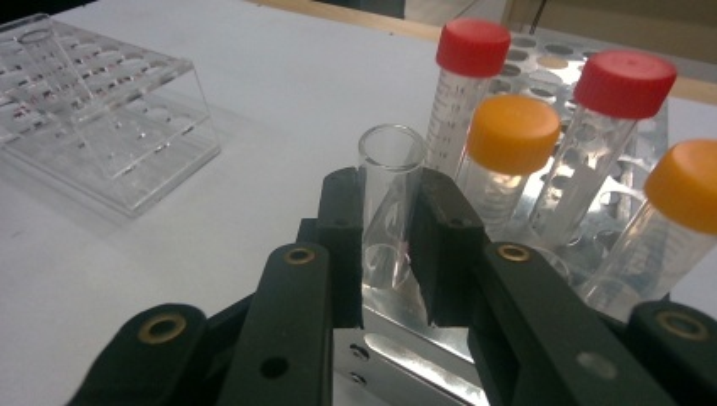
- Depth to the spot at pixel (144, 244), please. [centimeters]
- 22.0cm
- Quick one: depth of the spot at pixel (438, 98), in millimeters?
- 125mm
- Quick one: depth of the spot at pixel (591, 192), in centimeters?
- 11.6cm
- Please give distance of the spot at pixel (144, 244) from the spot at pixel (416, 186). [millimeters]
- 194mm
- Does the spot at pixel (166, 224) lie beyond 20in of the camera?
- no
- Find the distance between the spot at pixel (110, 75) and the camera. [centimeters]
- 22.1cm
